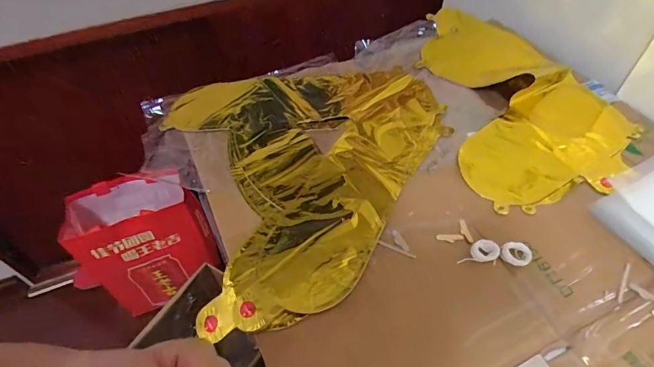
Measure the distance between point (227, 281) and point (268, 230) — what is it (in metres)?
0.069

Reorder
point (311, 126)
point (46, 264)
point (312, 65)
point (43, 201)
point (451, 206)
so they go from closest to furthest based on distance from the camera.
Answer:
1. point (451, 206)
2. point (311, 126)
3. point (312, 65)
4. point (43, 201)
5. point (46, 264)

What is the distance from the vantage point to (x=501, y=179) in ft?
1.493

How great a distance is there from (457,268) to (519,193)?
0.436 ft

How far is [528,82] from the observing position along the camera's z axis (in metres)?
0.516

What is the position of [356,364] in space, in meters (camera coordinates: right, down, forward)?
(0.026, 0.157, 0.336)

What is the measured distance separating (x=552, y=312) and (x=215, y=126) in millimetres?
450

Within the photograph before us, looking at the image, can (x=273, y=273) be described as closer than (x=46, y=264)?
Yes

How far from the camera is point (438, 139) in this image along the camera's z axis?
1.638ft

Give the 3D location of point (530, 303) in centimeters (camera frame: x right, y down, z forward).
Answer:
(19.0, 11.3, 36.1)

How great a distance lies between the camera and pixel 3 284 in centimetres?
121.3

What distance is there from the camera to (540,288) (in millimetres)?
371

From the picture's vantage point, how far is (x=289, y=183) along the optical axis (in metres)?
0.460

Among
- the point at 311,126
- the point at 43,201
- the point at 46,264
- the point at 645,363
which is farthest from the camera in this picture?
the point at 46,264

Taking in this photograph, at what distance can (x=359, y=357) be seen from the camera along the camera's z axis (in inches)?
13.35

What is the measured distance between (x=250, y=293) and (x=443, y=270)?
19.0 cm

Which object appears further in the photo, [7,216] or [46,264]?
[46,264]

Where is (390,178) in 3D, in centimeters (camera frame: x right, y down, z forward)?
(7.6, -0.6, 46.2)

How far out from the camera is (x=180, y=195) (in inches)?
38.88

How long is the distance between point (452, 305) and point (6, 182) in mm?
1100

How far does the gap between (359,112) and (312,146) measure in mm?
91

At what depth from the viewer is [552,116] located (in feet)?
2.091

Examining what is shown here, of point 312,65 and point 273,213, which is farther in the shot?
point 312,65
